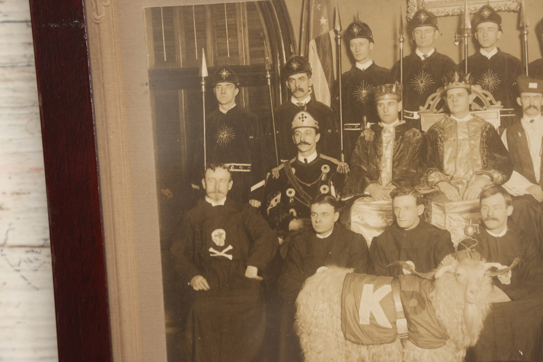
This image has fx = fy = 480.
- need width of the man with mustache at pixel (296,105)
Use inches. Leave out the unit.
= 19.6
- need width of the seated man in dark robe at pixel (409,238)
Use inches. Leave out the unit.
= 22.8
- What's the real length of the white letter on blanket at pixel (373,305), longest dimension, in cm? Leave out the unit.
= 31.8
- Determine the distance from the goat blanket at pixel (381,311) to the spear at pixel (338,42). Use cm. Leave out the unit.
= 216.4
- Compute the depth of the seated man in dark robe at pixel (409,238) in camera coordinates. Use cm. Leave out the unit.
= 381.3
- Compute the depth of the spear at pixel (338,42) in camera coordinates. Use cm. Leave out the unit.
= 379.0
